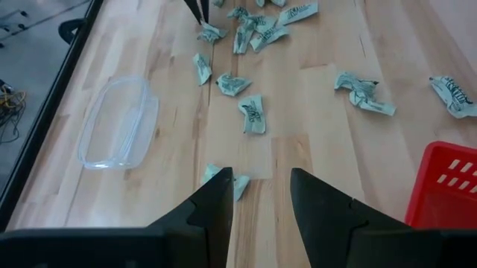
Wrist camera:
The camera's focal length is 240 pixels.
Relative to the TCP, is the basket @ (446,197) off to the right?
[a] Yes
[b] No
Answer:
a
How far must the jaws travel forward to reach the level of the wrapper?
[a] 197 millimeters
[b] 288 millimeters
[c] 135 millimeters
Answer:
a
How much more must the gripper move forward for its fingers to be level with the bin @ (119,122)?
[a] 295 millimeters
[b] 606 millimeters
Answer:
a
what sideways move puts the gripper in line with the bin?
[a] 218 millimeters to the left
[b] 218 millimeters to the right
Answer:
a
Along the tool's pointing axis, how far past the tip is the basket?
[a] 134 millimeters
[b] 82 millimeters
Answer:
b
Is the robot's tool lined up with the wrapper, allowing 10 millimeters of error?
[a] Yes
[b] No
Answer:
b
